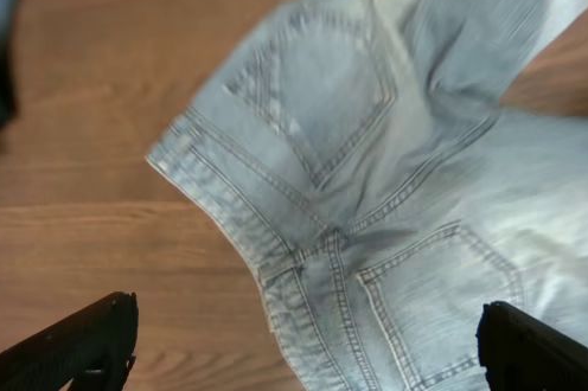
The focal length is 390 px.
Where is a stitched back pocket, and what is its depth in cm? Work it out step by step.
Position in the image: (432, 286)
Endpoints: (384, 332), (516, 269)
Span in the image = sqrt((516 - 384)^2 + (332 - 269)^2) = 146 px
Real span: about 13.2 cm
Distance from the camera = focal length * real span / span in the image = 390 * 13.2 / 146 = 35.3 cm
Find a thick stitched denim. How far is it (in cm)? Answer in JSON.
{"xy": [410, 203], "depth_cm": 33.5}
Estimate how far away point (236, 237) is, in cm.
38.4
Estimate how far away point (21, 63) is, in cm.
40.8
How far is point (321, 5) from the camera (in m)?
0.352
